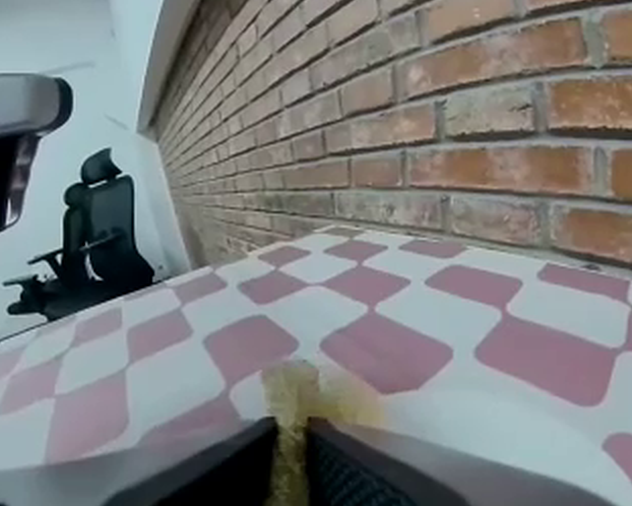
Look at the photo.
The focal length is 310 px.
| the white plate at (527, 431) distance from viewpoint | 11.4 cm. |
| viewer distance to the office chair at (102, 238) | 154.5 cm. |
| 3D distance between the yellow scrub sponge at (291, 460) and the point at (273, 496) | 1.6 cm. |
